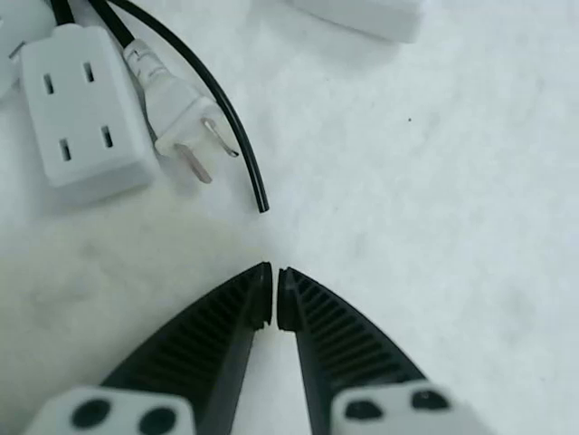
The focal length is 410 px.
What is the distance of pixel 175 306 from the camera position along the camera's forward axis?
0.136 m

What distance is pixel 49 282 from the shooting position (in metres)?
0.137

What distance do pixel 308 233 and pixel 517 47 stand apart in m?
0.100

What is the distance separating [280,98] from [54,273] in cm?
9.6

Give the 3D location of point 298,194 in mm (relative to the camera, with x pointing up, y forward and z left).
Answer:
(6, 141, -5)

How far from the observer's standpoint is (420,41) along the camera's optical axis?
14.7 centimetres

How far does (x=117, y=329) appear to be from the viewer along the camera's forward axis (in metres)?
0.135

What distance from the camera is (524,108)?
0.145 m

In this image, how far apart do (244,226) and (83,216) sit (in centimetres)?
5.4

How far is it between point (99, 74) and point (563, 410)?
18.8 centimetres

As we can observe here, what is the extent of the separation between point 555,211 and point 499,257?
0.025 meters

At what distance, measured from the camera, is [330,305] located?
0.356ft

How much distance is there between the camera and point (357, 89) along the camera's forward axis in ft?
0.475

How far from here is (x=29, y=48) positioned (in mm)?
134

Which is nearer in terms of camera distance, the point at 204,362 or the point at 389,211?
the point at 204,362

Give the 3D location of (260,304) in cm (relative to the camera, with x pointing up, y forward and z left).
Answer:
(-2.7, 11.8, 0.7)

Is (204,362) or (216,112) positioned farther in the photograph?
(216,112)

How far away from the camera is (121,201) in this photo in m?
0.140

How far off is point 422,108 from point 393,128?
0.49 inches

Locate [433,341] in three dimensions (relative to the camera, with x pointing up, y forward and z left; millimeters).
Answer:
(-43, 137, -50)
